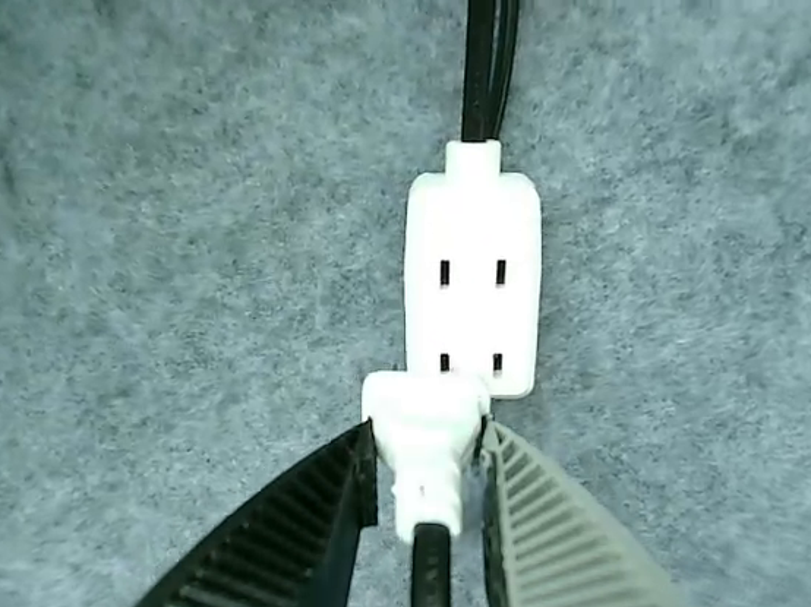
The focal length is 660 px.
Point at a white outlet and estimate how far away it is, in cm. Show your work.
Pixel: (473, 278)
Edge pixels: (404, 269), (540, 269)
Size in the image = 540 − 404 = 136 px
Real size ≈ 3.0 cm
Depth = focal length × real size ÷ size in the image = 660 × 3.0 ÷ 136 = 14.6 cm
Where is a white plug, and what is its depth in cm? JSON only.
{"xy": [420, 432], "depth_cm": 12.8}
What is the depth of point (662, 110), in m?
0.149
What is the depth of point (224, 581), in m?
0.088
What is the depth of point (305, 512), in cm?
10.4
